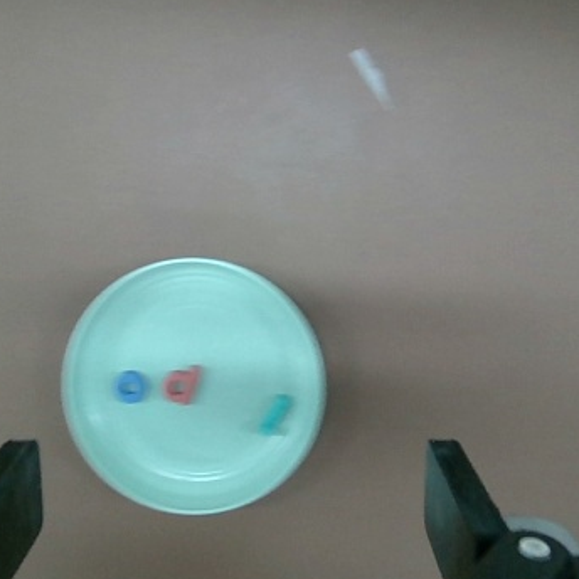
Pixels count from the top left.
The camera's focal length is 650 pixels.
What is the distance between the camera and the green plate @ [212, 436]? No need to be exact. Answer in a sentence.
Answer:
The estimated depth of the green plate from the camera is 520 mm.
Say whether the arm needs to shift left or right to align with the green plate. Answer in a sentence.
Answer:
Compared with the jaws, the green plate is off to the left.
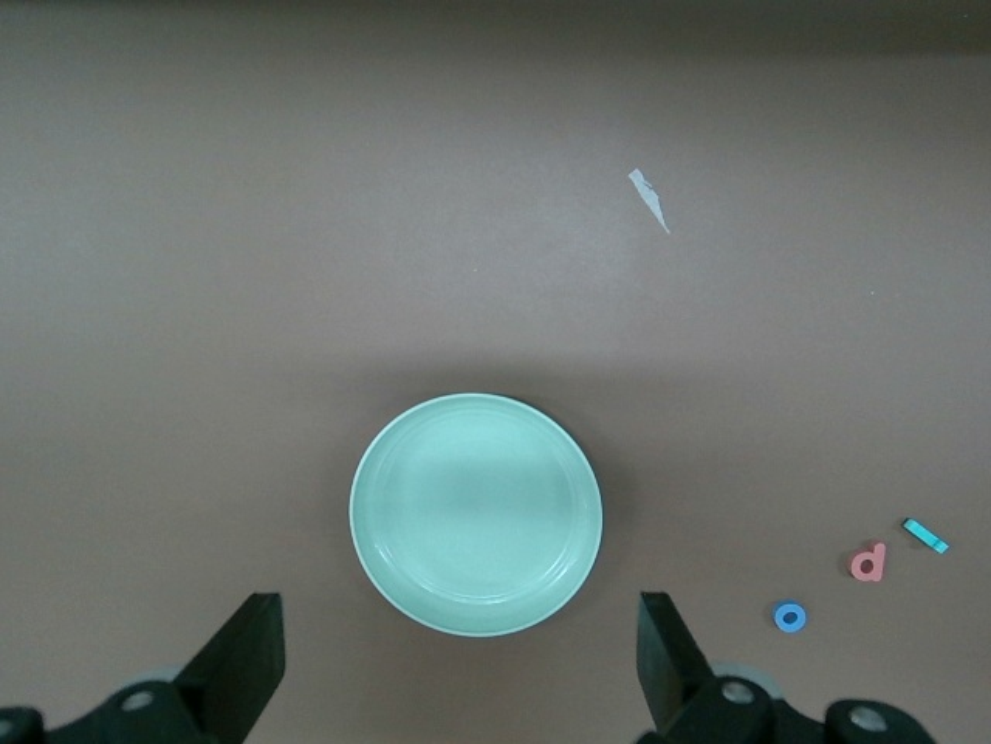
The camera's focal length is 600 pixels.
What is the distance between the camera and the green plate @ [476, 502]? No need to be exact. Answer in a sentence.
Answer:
The estimated depth of the green plate from the camera is 489 mm.
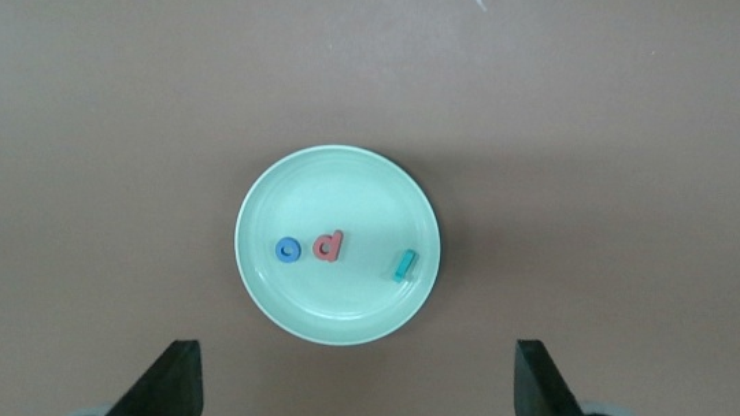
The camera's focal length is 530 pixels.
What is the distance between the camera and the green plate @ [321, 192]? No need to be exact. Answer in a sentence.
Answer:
The estimated depth of the green plate from the camera is 524 mm.
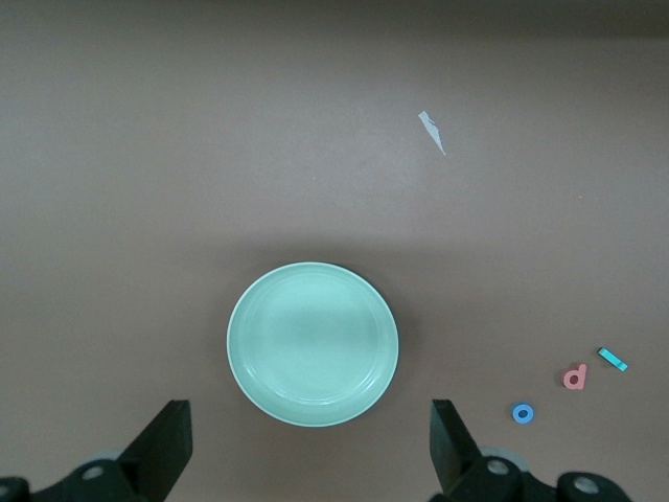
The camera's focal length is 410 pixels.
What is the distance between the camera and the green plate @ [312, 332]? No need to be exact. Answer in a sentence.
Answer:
The estimated depth of the green plate from the camera is 486 mm.
